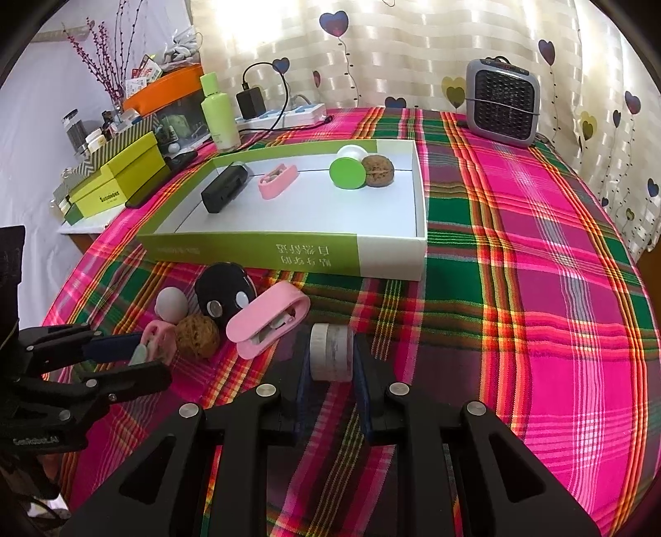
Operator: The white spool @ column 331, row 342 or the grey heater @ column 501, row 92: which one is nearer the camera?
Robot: the white spool
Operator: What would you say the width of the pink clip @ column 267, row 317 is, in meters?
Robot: roughly 0.025 m
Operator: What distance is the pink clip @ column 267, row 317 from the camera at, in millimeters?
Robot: roughly 125 mm
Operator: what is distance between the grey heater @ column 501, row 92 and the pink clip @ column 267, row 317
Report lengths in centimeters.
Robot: roughly 40.5 cm
